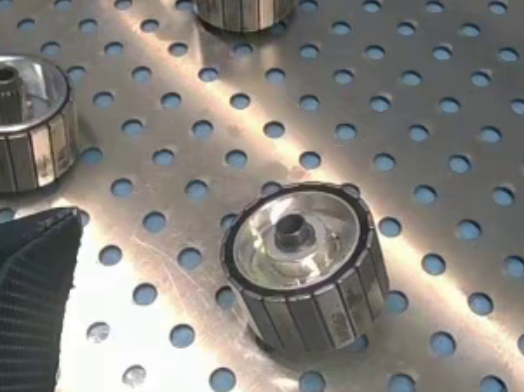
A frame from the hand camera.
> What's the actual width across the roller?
about 3.6 cm
